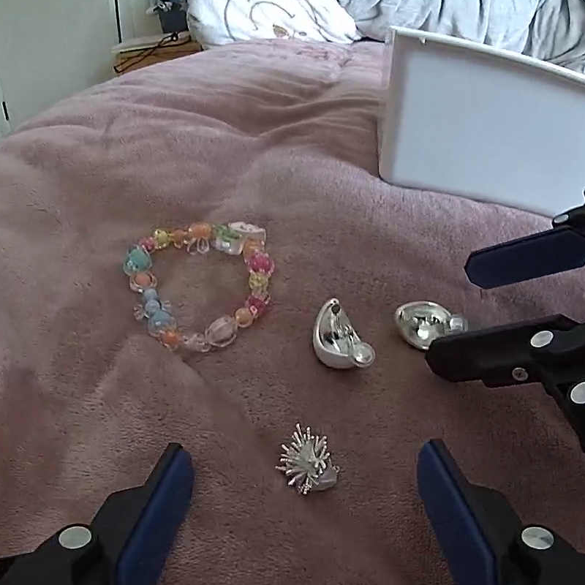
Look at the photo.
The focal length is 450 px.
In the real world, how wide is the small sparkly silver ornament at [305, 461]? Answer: 1.9 centimeters
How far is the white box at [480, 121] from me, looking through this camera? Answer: 22.6 centimeters
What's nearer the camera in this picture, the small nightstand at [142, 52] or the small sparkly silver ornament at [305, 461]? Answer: The small sparkly silver ornament
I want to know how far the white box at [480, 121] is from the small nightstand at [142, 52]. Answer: 131.0 centimeters
